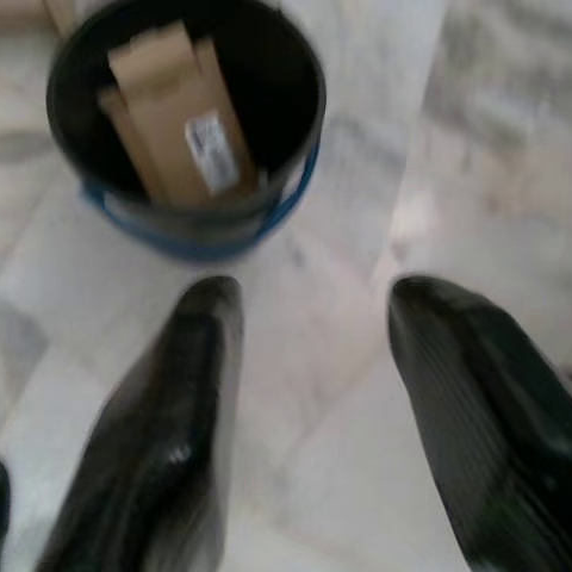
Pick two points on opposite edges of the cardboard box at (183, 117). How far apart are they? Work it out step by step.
Physical size ~ 14.9 cm
Edge pixels: (122, 139), (230, 102)
Apparent size = sqrt((230 - 122)**2 + (139 - 102)**2) = 114 px
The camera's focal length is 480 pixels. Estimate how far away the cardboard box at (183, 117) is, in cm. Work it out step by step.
Depth = focal length * physical size / apparent size = 480 * 14.9 / 114 = 62.7 cm
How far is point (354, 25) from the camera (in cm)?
86.7
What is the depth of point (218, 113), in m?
0.63
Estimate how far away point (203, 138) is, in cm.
63.9
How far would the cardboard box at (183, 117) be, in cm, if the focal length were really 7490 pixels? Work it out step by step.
Depth = focal length * physical size / apparent size = 7490 * 14.9 / 114 = 979.0 cm
